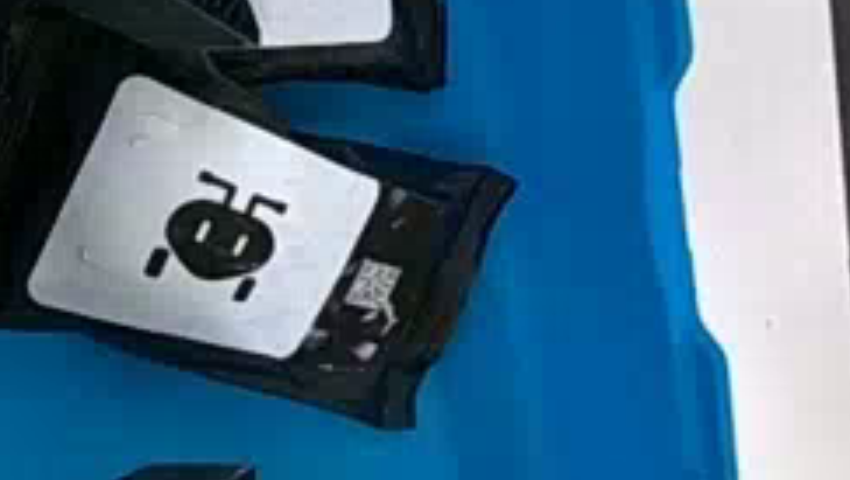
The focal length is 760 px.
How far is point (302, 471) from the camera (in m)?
0.24
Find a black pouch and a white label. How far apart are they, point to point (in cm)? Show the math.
Black pouch: pixel (257, 254), depth ~ 18.6 cm
White label: pixel (211, 222), depth ~ 17.8 cm
Difference across the image ~ 1.1 cm
Depth difference = 18.6 - 17.8 = 0.8 cm
Straight-line distance = sqrt(difference across the image**2 + depth difference**2) = sqrt(1.1**2 + 0.8**2) = 1.4 cm
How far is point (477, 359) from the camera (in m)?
0.27
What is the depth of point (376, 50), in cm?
21.4
